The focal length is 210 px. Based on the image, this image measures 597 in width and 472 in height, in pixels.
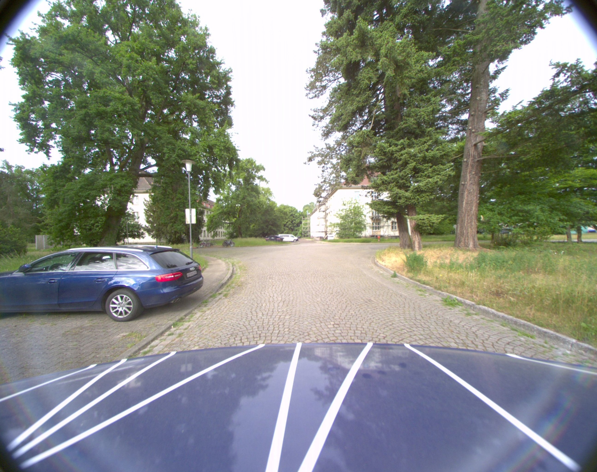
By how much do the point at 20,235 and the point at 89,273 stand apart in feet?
82.8

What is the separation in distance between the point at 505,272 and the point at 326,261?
8074 mm

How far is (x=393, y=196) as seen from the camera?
447 inches

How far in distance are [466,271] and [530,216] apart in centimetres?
667

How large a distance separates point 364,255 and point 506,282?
1188cm

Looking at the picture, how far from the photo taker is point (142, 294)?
4012 millimetres

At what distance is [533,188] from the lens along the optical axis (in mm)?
12064

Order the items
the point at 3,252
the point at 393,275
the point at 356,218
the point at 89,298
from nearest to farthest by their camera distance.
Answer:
the point at 89,298, the point at 393,275, the point at 3,252, the point at 356,218

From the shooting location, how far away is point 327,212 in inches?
2431

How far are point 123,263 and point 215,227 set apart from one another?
50111 millimetres

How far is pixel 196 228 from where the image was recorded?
3821 cm

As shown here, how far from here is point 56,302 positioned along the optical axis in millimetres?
3954

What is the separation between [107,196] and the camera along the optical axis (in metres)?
15.1

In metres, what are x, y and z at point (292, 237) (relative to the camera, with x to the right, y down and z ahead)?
(-1.92, -0.26, 52.90)

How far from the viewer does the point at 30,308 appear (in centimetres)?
394

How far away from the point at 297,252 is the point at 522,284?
16.0 meters

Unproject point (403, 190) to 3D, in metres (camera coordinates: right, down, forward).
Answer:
(5.78, -2.63, 11.70)

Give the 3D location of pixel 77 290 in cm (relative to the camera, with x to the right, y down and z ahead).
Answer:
(-421, 98, 397)

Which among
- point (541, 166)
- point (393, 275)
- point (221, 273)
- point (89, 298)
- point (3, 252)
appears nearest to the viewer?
point (89, 298)

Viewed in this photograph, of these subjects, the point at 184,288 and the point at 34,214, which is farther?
the point at 34,214

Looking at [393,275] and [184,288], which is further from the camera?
[393,275]

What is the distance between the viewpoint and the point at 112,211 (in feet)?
60.1

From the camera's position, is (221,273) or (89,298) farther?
(221,273)
